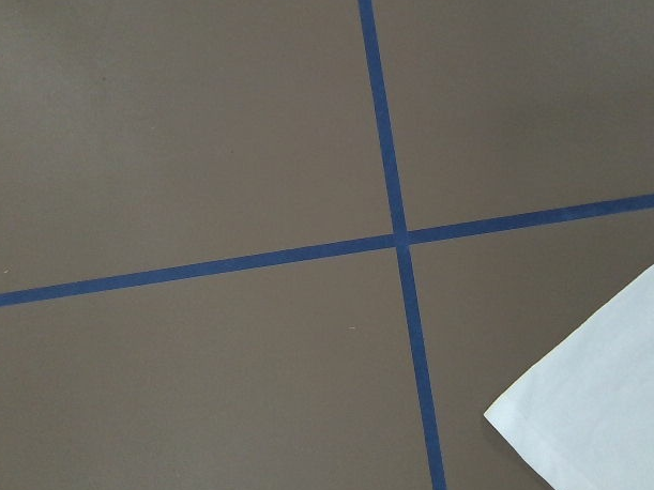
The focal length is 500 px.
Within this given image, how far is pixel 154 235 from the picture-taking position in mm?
384

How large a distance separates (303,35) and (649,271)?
30.2 cm

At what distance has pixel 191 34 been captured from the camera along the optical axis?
385 millimetres

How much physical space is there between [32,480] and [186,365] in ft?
0.515

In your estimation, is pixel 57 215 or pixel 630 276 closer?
pixel 630 276

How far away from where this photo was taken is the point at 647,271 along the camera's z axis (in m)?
0.348

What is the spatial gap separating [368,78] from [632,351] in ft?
0.890

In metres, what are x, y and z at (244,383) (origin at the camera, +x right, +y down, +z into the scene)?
(-0.062, 0.105, 0.375)

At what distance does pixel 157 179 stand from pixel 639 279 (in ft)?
1.180

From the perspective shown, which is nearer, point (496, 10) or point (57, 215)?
point (496, 10)

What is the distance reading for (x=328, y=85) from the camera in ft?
1.227

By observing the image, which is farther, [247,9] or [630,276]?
[247,9]

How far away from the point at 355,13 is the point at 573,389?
0.316m

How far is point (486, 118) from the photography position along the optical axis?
36.2 centimetres

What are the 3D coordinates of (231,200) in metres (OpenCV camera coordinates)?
(-0.072, -0.034, 0.379)

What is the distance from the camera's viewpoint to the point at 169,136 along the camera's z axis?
1.262ft

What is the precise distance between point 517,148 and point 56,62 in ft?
1.185

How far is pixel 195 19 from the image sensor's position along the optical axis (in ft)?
1.262

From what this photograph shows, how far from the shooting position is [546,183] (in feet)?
1.173

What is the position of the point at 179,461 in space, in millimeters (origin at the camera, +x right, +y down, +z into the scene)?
(-113, 166, 379)

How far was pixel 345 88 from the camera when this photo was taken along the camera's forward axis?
0.373m
